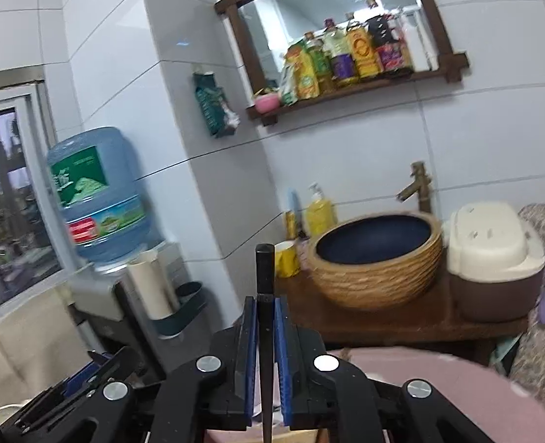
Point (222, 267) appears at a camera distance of 862 mm.
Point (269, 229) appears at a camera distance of 1079 mm.
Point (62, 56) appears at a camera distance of 856 mm.
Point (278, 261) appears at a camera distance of 1024 mm.
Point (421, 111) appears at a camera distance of 822 mm.
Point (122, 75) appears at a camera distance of 776 mm.
